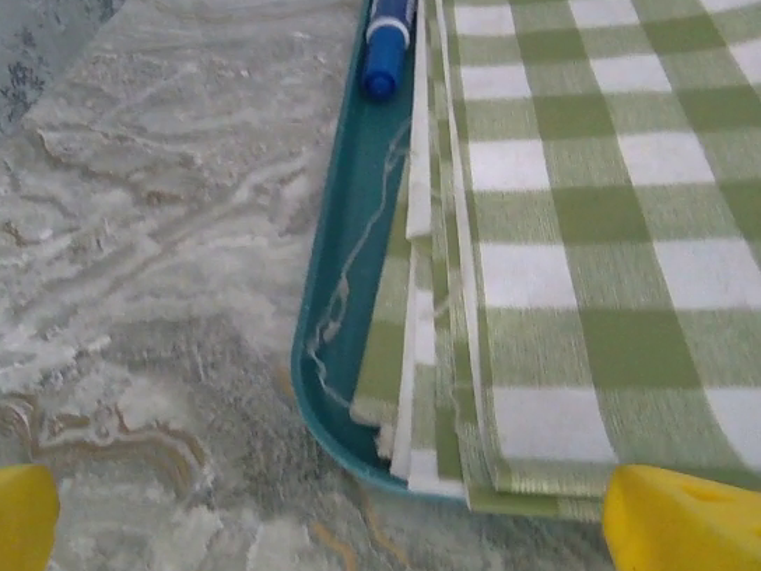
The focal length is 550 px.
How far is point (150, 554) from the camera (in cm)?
13.7
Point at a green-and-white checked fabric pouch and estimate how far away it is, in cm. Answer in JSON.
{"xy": [603, 73], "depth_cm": 21.1}
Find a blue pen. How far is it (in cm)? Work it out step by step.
Position in the image: (392, 10)
Edges: (370, 23), (411, 29)
Apparent size = √((411 - 370)² + (29 - 23)²) = 41 px
Real size ≈ 1.8 cm
Depth = focal length · real size / apparent size = 550 · 1.8 / 41 = 24.1 cm
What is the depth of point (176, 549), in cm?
13.7
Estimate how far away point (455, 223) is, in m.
0.17
